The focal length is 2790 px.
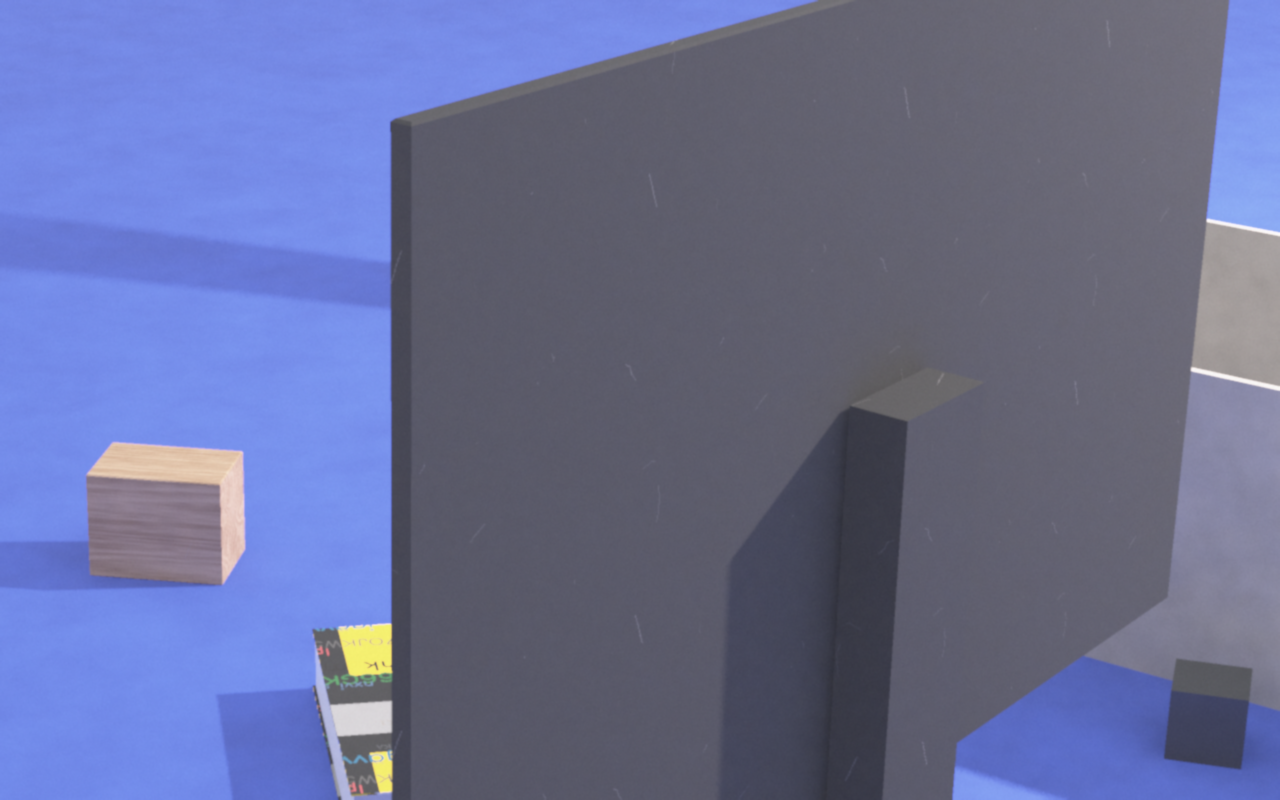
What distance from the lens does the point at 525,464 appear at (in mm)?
868

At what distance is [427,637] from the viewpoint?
0.848 m

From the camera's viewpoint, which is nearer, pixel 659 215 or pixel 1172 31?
pixel 659 215

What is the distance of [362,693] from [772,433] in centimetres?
41.9

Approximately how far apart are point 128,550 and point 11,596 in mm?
67

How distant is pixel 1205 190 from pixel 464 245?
20.34 inches

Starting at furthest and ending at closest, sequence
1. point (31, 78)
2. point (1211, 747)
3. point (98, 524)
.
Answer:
point (31, 78) > point (98, 524) > point (1211, 747)

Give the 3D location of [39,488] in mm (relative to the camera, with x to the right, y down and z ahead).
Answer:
(-356, 52, 1654)

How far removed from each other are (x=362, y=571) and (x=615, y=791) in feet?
2.029

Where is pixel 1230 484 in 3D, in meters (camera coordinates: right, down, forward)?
(0.297, 0.043, 1.404)

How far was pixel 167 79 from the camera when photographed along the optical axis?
2.592 metres

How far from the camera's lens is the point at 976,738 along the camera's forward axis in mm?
1386

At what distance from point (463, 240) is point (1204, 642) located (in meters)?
0.729

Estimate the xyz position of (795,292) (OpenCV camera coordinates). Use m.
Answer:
(0.054, -0.038, 0.974)

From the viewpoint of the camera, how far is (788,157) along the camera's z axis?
0.950 meters

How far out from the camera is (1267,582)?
1408 mm

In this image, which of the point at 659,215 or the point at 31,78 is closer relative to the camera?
the point at 659,215

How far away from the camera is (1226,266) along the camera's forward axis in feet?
5.413

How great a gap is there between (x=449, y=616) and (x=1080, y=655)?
466 millimetres

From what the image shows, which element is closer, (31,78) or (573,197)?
(573,197)

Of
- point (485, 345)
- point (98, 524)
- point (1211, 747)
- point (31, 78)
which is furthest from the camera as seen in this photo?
point (31, 78)

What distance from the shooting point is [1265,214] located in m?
2.277

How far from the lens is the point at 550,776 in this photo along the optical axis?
92.0 cm
